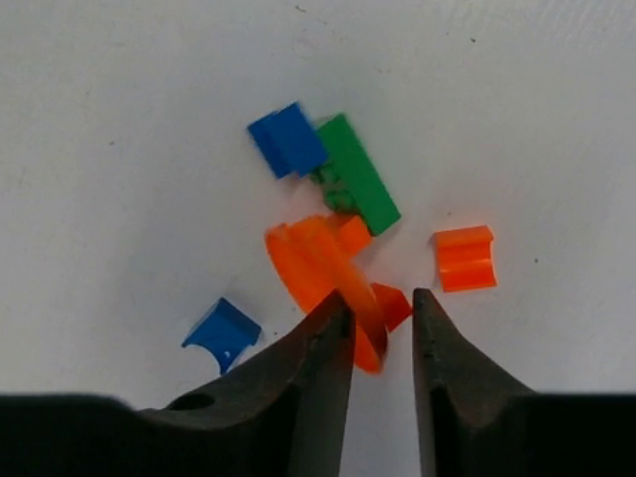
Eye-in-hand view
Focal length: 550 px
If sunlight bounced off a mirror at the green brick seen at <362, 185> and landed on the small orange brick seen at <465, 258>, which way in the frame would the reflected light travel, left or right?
right

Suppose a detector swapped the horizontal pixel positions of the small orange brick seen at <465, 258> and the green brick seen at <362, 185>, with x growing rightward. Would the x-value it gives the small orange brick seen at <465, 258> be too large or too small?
too small

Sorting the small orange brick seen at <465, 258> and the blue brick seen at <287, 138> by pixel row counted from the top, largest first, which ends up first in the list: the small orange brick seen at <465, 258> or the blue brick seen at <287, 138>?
the small orange brick

